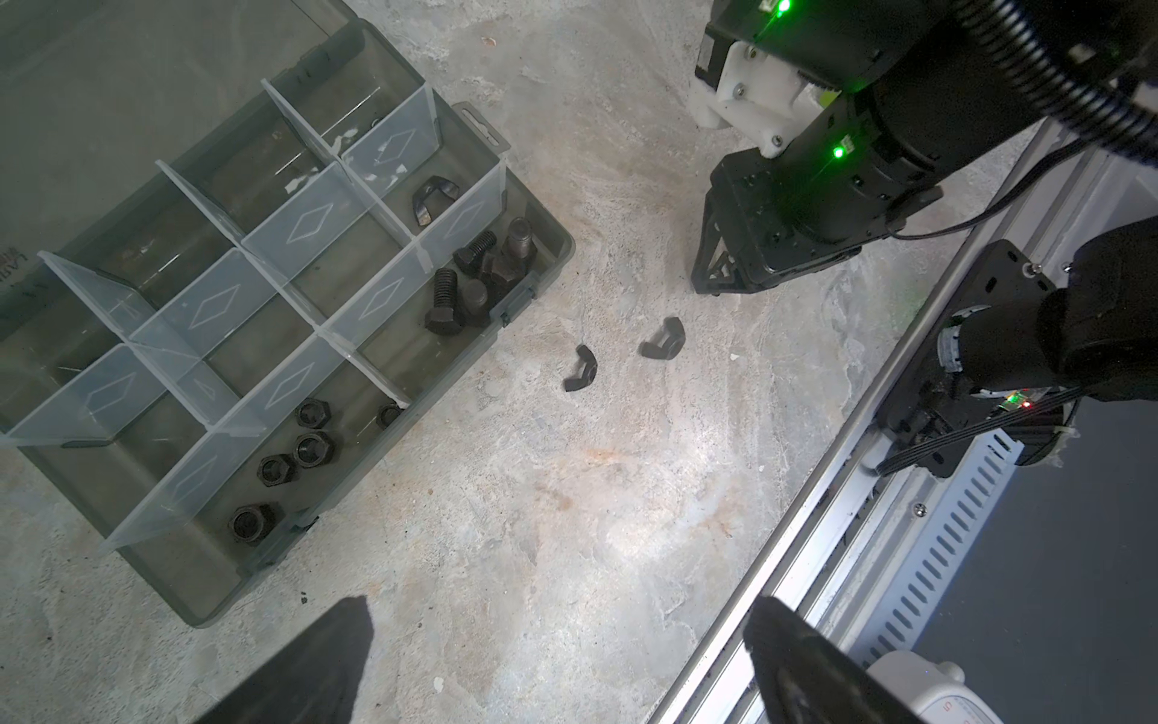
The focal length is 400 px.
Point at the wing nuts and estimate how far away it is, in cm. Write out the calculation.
Location: (669, 344)
Edge pixels: (650, 358), (682, 324)
Apparent size = sqrt((682 - 650)^2 + (358 - 324)^2) = 47 px
Actual size ≈ 3.4 cm
Distance = focal length * actual size / apparent size = 400 * 3.4 / 47 = 28.9 cm
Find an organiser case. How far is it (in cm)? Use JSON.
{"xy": [207, 599], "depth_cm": 22.7}
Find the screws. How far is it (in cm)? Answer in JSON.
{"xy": [476, 297], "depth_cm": 25.5}
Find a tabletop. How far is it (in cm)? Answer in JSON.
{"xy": [564, 532], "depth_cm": 28.6}
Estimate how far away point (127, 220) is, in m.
0.23
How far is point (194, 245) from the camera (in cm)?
27.0
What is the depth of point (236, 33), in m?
0.29
